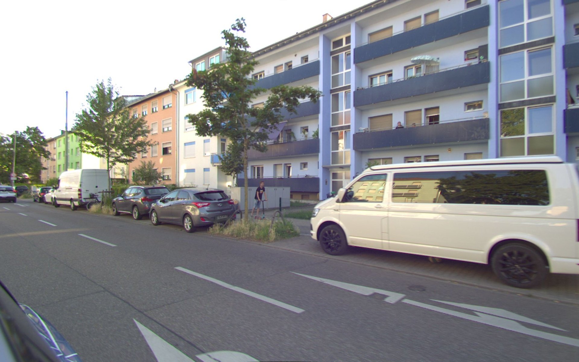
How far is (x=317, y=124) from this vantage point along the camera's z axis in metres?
22.9

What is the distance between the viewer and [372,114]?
19.9 metres

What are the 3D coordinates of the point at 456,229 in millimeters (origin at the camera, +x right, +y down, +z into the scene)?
(2944, 823, 5179)

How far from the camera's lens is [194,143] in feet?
105

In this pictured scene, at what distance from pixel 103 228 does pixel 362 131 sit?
51.0 ft

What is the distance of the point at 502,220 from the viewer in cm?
477

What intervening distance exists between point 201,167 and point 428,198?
27917mm

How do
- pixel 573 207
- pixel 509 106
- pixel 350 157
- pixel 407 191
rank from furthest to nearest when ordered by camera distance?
1. pixel 350 157
2. pixel 509 106
3. pixel 407 191
4. pixel 573 207

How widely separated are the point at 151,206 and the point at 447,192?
34.4 feet

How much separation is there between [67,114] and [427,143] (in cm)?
2667

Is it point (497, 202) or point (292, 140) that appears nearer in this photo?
point (497, 202)

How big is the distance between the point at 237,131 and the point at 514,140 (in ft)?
46.2

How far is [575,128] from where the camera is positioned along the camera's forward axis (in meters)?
12.7

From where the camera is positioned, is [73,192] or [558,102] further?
[73,192]

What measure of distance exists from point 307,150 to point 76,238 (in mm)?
15936

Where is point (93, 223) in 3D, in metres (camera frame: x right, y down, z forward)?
(-7.66, 1.70, 12.02)

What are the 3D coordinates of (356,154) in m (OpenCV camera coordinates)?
(4.74, -1.67, 19.88)

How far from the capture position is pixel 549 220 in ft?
14.5

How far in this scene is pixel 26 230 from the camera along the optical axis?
9.87 metres

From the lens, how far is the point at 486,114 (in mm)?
15484

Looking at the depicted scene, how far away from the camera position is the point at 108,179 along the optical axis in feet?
65.2

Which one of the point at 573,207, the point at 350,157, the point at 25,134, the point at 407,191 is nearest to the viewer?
the point at 573,207

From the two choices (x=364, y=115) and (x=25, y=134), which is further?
(x=25, y=134)
